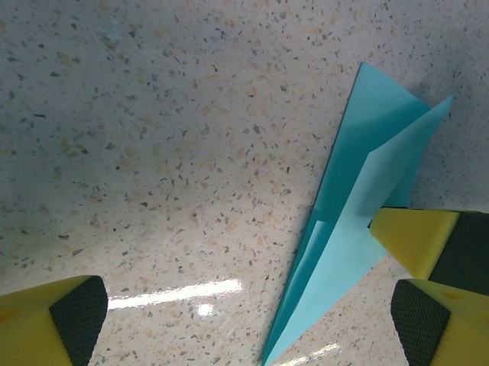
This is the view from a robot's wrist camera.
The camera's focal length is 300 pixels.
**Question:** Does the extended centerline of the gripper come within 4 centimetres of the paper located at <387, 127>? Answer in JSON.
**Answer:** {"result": false}

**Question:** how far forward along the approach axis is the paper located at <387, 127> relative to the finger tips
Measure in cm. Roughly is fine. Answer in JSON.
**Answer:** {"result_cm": 13}

